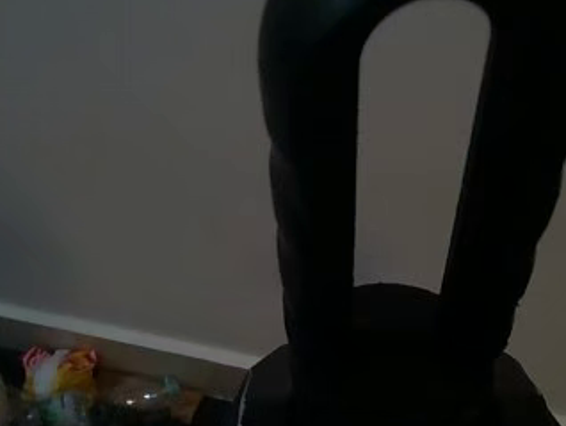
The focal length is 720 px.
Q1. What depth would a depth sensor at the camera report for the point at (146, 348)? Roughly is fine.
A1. 758 millimetres

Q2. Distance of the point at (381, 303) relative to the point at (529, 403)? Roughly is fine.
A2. 20 millimetres

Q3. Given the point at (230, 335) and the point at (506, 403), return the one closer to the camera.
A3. the point at (506, 403)

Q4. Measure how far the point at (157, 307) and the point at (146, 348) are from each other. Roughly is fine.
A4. 71 millimetres

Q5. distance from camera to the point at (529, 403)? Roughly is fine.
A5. 79 millimetres

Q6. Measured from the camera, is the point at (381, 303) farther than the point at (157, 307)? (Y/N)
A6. N

